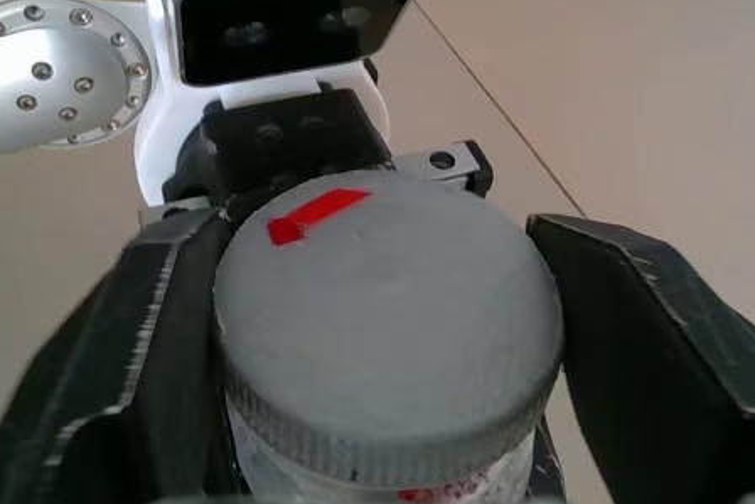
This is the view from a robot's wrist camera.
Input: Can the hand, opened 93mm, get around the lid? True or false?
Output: true
